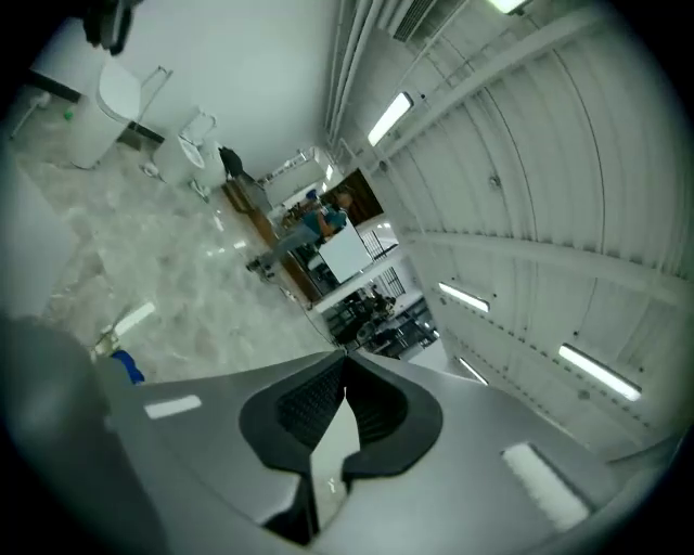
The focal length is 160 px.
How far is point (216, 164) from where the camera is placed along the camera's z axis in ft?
5.010

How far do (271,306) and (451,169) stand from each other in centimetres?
285.5

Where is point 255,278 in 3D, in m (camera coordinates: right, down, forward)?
(-1.195, 0.096, 1.948)

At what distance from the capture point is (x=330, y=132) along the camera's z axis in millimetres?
3038

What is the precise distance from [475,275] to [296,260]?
11.284 feet

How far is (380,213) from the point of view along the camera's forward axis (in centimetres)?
405.9

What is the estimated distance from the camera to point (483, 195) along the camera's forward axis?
1498 mm

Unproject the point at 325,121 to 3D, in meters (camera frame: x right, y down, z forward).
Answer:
(-0.478, -3.207, 2.797)

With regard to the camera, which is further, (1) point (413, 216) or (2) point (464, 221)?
(1) point (413, 216)

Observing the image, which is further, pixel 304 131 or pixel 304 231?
pixel 304 131

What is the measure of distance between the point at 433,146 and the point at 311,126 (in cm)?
263.6

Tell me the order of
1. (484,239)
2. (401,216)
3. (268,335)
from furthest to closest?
(401,216)
(484,239)
(268,335)

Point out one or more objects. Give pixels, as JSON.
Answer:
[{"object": "cloth", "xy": [128, 366]}]

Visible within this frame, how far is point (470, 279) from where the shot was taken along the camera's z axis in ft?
8.381

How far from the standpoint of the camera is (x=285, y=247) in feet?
7.147

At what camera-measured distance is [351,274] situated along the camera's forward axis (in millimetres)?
3369

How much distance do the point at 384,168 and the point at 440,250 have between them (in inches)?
72.98

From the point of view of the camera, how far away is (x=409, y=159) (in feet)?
7.178
